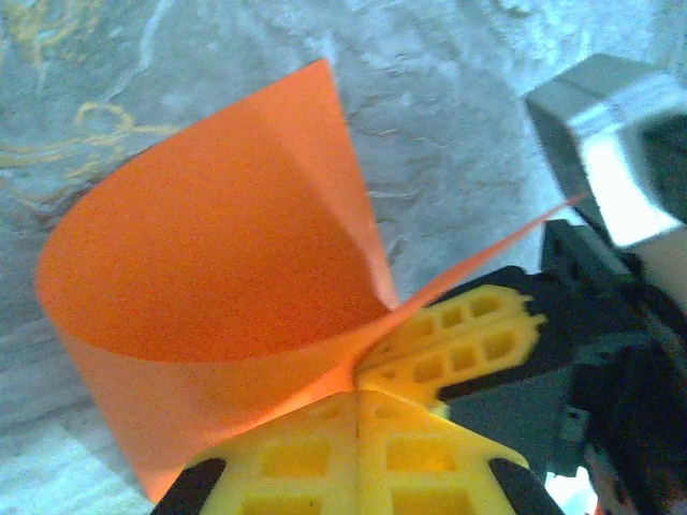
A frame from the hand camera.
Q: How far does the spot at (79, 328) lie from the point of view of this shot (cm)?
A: 8.3 cm.
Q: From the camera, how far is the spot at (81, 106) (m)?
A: 0.076 m.
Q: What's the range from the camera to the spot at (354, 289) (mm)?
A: 141 mm.
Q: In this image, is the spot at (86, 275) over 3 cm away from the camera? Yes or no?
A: Yes.
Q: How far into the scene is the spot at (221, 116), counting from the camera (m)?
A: 0.096 m.
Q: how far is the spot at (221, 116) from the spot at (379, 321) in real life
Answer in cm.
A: 9.1 cm.
